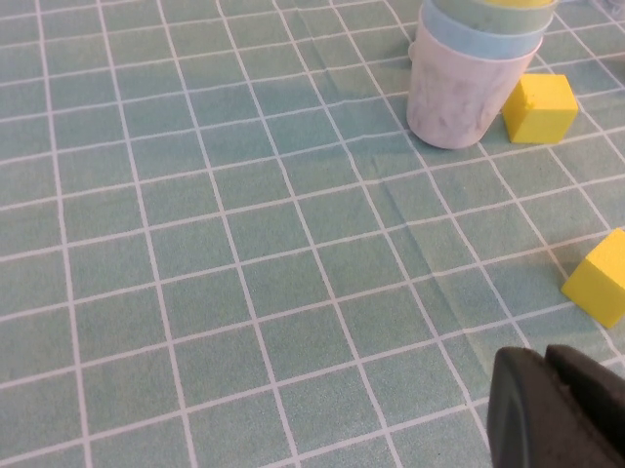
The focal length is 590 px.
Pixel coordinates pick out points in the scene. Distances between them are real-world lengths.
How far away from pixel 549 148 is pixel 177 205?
0.266 m

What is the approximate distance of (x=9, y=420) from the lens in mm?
296

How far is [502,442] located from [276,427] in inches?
8.22

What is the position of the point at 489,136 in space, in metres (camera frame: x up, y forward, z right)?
(0.076, 0.435, 0.127)

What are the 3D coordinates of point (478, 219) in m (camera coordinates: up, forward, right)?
(0.014, 0.389, 0.106)

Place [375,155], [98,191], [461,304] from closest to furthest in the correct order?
[461,304] < [98,191] < [375,155]

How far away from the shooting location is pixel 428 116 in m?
0.395

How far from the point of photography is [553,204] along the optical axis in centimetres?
40.1

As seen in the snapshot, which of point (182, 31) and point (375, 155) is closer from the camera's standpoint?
point (375, 155)

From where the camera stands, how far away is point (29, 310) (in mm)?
331

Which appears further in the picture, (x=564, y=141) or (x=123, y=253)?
(x=564, y=141)

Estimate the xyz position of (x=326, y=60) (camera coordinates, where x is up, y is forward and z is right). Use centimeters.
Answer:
(14.4, 47.6, 0.9)

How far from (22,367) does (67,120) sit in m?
0.186

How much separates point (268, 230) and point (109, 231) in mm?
96

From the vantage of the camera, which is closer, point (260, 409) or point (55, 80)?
point (260, 409)

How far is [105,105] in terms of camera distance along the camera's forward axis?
16.93 inches

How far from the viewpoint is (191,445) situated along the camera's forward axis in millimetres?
295

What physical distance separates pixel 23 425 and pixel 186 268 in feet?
0.380

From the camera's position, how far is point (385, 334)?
0.336 meters

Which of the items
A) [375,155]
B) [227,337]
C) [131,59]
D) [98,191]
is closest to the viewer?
[227,337]

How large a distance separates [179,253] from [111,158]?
0.093 meters

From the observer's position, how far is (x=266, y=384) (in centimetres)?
31.5

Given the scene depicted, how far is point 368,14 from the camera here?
1.693 feet
